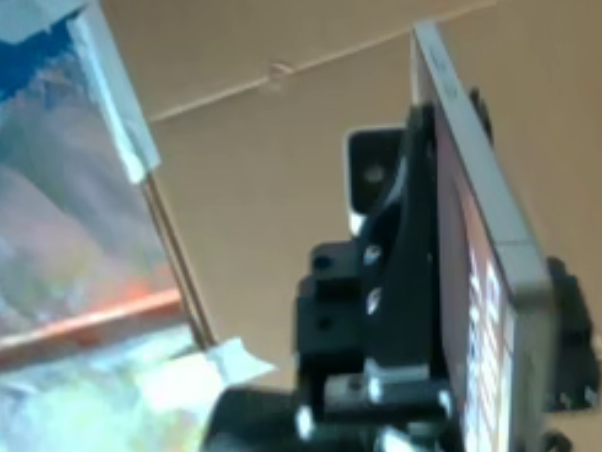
Operator: What depth does the camera see point (389, 340) at? Tell me briefly.
Robot: Somewhere near 232 mm.
Operator: camera to point (133, 325) distance pls
Tell me briefly.
Robot: Depth: 892 mm.
Operator: Point (283, 359) from point (254, 278), distance? Answer in a sentence.
Robot: I'd say 94 mm.
Operator: Give an estimate of the distance between point (239, 133) and point (133, 325). Tell me briefly.
Robot: Roughly 247 mm.
Operator: From the camera, how far is point (374, 23)? Answer in a sentence.
Robot: It's about 761 mm away.
Operator: From this vantage point, how far off is point (239, 133)? Tell me briefly.
Robot: About 814 mm.
Operator: Estimate how far from the lens point (254, 278) is. Answer in a sentence.
Robot: The depth is 849 mm.
